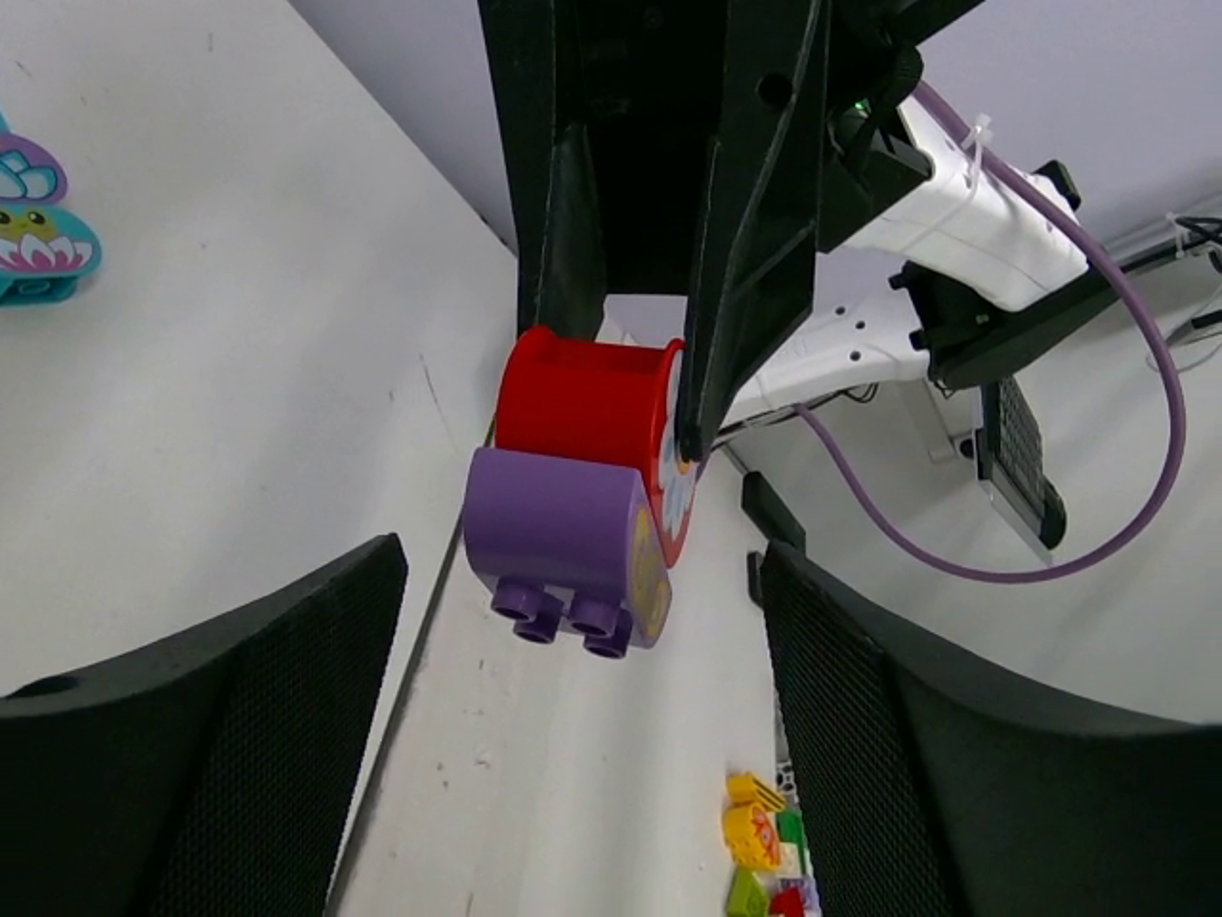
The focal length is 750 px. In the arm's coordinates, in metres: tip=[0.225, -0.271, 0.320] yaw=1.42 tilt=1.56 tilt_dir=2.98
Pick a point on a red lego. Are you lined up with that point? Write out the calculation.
Red lego: at (579, 400)
Spot straight below the gripper: (578, 552)
Gap right in the picture ≈ -0.019 m
Gap up in the picture ≈ 0.018 m
Picture right, in the arm's axes = (cos(yaw), sin(yaw)) = (cos(1.42), sin(1.42)) = (0.150, 0.989)
Picture up, in the arm's axes = (-sin(yaw), cos(yaw)) = (-0.989, 0.150)
Move = gap right × picture right + gap up × picture up = -0.019 × (0.150, 0.989) + 0.018 × (-0.989, 0.150) = (-0.021, -0.016) m
Target = tip + move = (0.225, -0.271) + (-0.021, -0.016) = (0.204, -0.287) m
Length of the move = √((-0.021)² + (-0.016)²) = 0.026 m
Lined up (within 0.02 m)? 0.026 ≥ 0.02, so no
